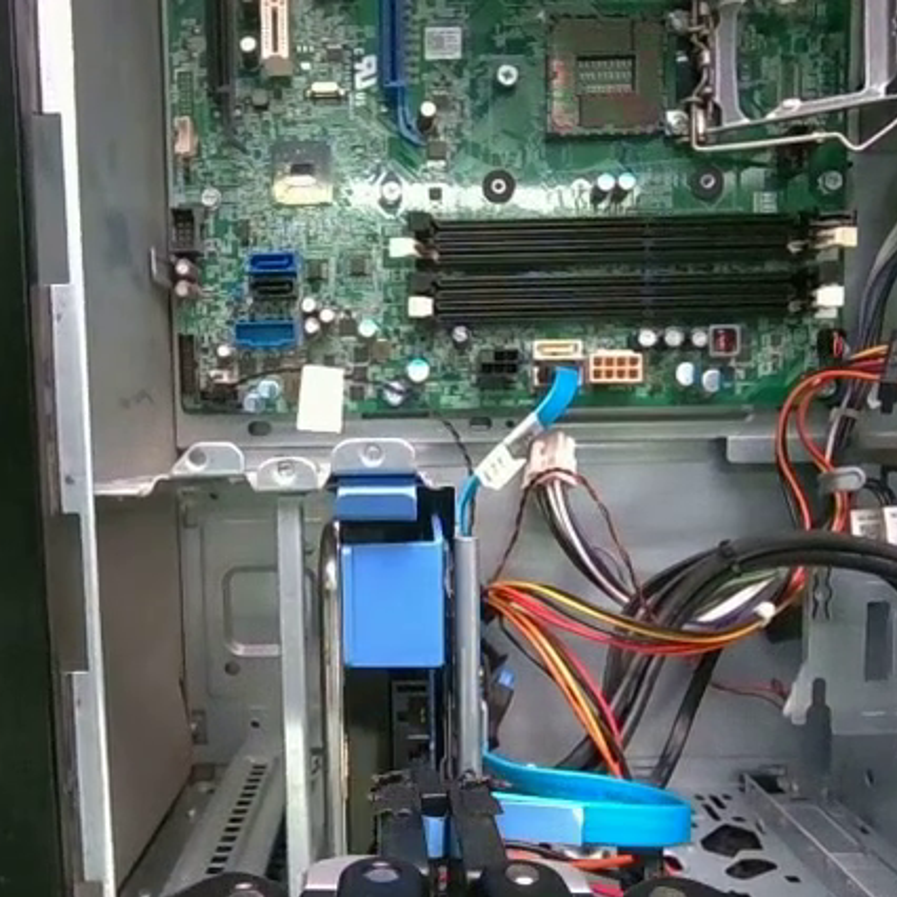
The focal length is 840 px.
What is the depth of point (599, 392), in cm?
30.8
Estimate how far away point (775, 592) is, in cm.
27.7
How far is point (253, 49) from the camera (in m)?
0.295
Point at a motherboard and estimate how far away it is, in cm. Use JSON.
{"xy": [447, 201], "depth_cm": 30.4}
